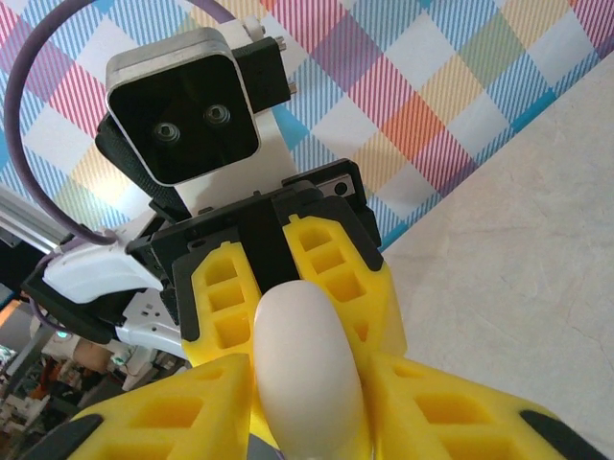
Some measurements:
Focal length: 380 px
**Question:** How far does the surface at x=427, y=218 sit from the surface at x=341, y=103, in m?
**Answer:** Roughly 0.255 m

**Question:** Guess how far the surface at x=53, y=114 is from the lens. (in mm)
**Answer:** Roughly 618 mm

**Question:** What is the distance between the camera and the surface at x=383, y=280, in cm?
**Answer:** Roughly 11.2 cm

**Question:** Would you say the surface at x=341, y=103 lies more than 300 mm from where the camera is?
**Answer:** Yes

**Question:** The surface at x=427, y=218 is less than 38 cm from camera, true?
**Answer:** No

